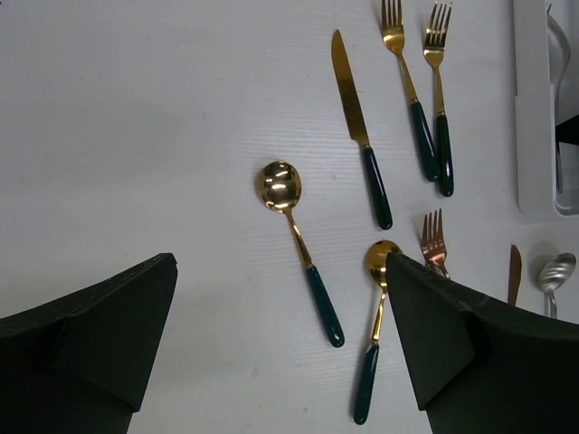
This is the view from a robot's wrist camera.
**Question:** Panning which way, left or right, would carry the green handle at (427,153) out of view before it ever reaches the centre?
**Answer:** left

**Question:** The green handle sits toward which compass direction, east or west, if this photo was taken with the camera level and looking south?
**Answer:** west

